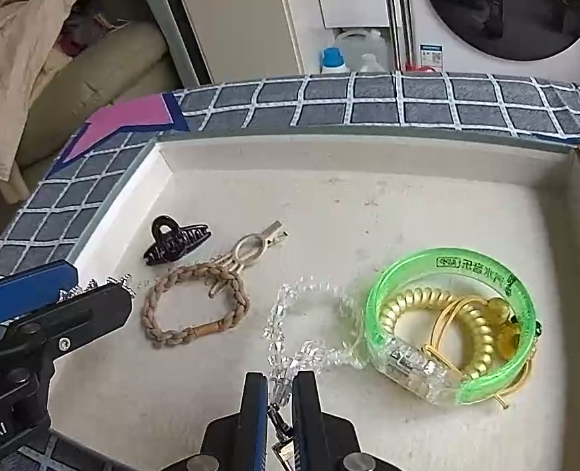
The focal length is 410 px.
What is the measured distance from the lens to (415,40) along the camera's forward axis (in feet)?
3.394

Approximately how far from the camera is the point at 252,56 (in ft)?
3.179

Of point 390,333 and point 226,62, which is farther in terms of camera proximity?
point 226,62

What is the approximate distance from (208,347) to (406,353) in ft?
0.325

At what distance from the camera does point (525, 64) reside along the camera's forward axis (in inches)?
38.19

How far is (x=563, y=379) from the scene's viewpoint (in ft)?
0.478

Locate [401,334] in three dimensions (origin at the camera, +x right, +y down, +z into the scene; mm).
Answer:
(51, 44, 178)

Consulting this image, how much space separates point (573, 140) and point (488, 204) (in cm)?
11.4

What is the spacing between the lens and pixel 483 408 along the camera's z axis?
147 mm

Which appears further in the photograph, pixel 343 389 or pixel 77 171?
pixel 77 171

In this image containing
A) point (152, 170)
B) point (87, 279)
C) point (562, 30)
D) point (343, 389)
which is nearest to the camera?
point (343, 389)

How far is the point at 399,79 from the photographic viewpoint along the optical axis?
333mm

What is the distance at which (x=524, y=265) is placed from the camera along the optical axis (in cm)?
19.0

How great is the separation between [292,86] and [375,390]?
282 millimetres

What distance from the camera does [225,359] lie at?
0.189m

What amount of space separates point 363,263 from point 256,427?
136mm

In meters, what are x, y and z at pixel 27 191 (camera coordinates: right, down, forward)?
(-0.704, -0.139, 0.939)

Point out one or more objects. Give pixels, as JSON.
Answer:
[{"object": "braided brown bracelet", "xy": [193, 305]}, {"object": "clear crystal bracelet", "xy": [306, 325]}, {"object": "green bangle", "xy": [453, 328]}]
